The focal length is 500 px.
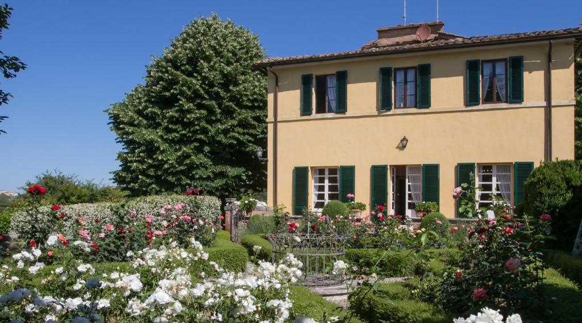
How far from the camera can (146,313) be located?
2.97 meters

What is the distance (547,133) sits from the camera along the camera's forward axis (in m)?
14.0

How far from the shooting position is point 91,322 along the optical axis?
2842mm

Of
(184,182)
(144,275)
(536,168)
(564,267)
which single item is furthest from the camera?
(184,182)

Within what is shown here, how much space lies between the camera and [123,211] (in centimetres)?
838

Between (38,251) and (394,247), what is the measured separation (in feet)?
10.3

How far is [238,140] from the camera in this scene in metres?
20.6

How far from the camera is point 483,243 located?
529 cm

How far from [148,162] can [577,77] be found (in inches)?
808

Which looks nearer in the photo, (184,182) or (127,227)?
(127,227)

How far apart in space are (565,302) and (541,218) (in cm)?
82

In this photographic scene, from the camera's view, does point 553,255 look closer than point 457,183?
Yes

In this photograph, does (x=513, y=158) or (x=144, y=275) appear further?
(x=513, y=158)

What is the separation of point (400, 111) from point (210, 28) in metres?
10.0

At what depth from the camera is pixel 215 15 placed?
22.1 metres

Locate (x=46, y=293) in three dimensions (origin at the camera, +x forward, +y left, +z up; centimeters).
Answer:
(462, 228, -123)

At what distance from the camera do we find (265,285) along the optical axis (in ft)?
11.1

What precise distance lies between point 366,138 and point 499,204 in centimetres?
1012

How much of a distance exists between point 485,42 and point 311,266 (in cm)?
927

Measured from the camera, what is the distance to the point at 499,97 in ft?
48.1

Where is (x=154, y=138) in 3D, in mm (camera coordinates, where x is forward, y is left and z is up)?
(19469, 5344, 915)

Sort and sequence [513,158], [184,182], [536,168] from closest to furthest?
[536,168], [513,158], [184,182]

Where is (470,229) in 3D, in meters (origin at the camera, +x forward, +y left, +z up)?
(6.09, -2.20, -0.84)
